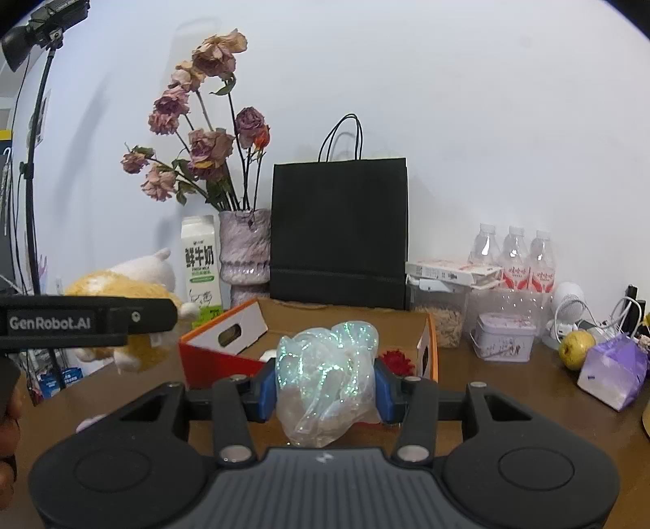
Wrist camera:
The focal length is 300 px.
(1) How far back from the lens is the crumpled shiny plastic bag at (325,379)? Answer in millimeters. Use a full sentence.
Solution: From the viewpoint of this photo, the crumpled shiny plastic bag at (325,379) is 118 mm away.
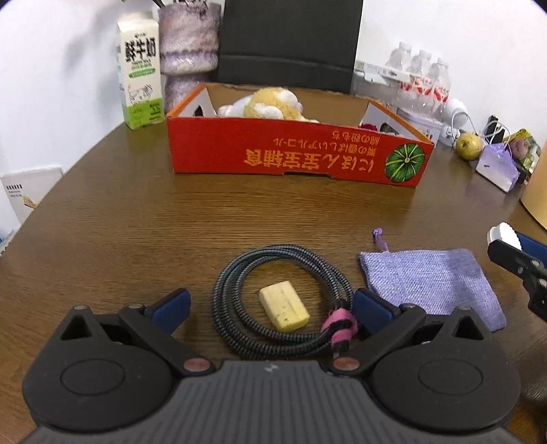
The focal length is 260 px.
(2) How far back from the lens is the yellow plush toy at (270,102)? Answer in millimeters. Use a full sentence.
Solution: From the viewpoint of this photo, the yellow plush toy at (270,102) is 243 mm away.
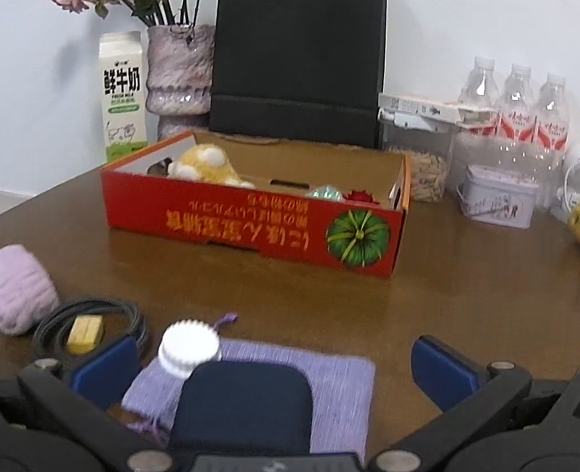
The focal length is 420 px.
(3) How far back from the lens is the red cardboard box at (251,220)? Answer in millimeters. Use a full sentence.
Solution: From the viewpoint of this photo, the red cardboard box at (251,220) is 401 mm away.
